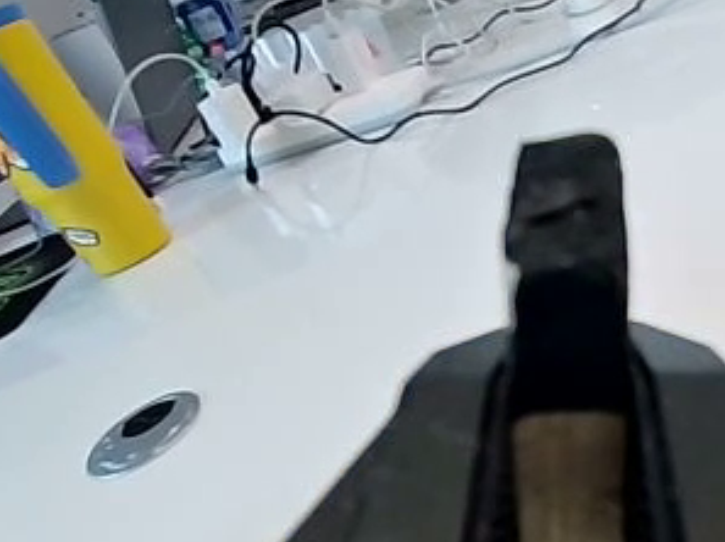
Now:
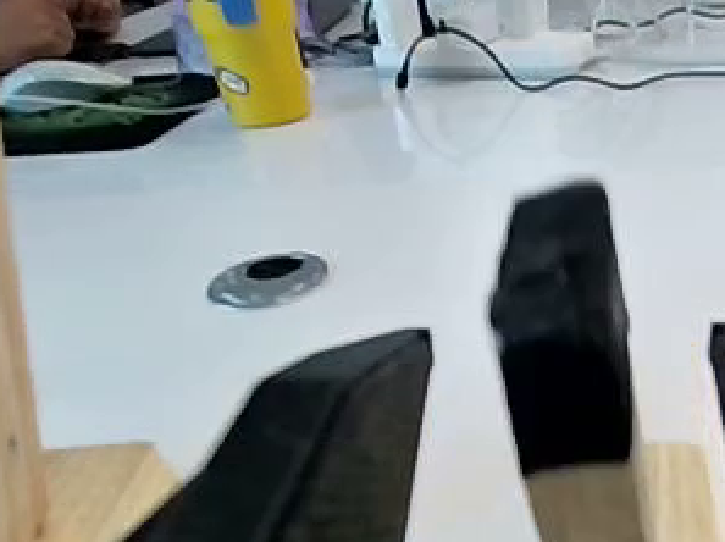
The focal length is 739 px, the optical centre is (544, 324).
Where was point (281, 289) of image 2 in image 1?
[156, 439]
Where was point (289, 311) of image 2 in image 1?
[165, 460]
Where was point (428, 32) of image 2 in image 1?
[264, 118]
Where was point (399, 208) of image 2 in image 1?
[264, 312]
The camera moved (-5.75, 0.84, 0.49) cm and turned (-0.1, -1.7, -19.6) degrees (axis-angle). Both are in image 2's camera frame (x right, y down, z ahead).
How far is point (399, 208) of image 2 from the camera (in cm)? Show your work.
Same point in image 1: (264, 312)
Lens distortion: small
Corrected for the turn = (264, 312) rotated by (0.1, 1.7, 19.6) degrees = (309, 222)
Disparity in x = 309 - 399 = -90 px
Pixels from centre = 309 - 544 = -235 px
Depth = (focal length × move right - pixels from centre × move ahead) / disparity = (739 × (-5.75) - (-235) × 0.49) / (-90) = (-4249.25 - (-115.15)) / (-90) = -4134.1 / (-90) = 45.9 cm
